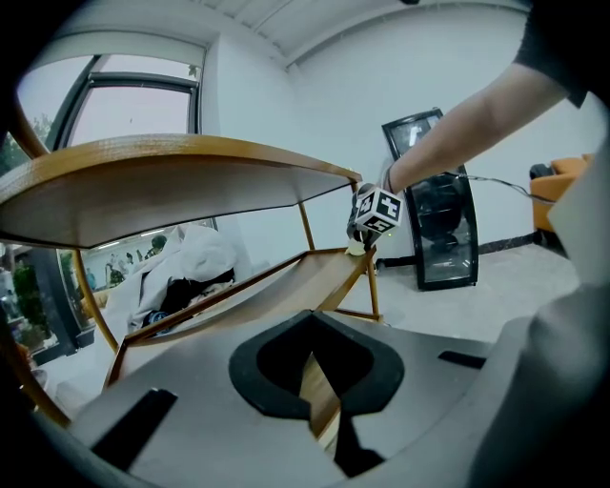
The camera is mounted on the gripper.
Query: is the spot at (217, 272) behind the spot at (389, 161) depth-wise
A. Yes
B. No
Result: B. No
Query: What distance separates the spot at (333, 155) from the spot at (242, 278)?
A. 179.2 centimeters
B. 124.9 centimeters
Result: B. 124.9 centimeters
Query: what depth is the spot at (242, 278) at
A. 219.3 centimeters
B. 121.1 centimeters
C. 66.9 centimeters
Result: C. 66.9 centimeters
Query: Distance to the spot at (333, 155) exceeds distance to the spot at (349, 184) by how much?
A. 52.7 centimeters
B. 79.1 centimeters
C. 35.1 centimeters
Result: B. 79.1 centimeters
